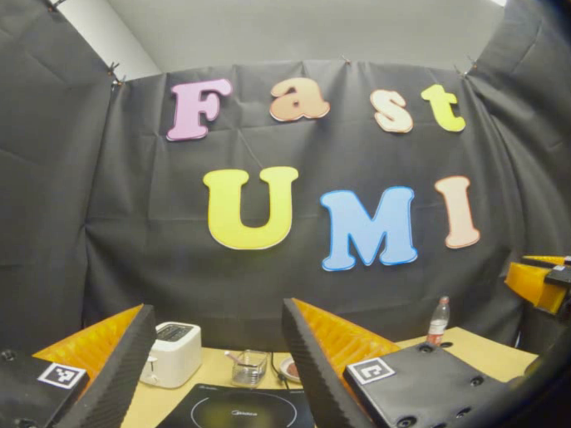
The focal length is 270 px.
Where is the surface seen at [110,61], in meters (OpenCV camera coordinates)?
(-1.008, -1.080, 1.108)

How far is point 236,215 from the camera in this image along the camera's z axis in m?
0.983

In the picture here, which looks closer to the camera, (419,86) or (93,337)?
(93,337)

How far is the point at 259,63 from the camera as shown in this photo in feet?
3.825

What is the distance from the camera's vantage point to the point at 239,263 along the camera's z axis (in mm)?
946

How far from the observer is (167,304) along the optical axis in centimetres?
89.7

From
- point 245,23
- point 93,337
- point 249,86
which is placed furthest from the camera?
point 245,23

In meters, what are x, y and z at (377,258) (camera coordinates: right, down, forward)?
(0.357, 0.193, 0.955)

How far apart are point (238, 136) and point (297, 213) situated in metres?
0.443

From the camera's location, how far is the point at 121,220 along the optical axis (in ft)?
3.088

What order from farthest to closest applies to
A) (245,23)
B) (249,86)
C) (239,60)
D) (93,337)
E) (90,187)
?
(239,60)
(245,23)
(249,86)
(90,187)
(93,337)

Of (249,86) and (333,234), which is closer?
(333,234)

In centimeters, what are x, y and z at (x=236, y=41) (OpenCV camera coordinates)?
(-40.0, -215.6, 232.5)

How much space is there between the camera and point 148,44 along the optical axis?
2.242 m

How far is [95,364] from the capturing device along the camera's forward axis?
0.074 m

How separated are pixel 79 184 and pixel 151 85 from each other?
2.436ft

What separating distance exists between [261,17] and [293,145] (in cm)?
216.2

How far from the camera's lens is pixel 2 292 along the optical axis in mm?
392

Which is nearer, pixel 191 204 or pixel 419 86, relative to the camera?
pixel 191 204

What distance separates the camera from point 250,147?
1.053 metres

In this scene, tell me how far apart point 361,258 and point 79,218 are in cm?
111.6

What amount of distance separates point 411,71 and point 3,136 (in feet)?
6.198

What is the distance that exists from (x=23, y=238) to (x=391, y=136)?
1.472 meters
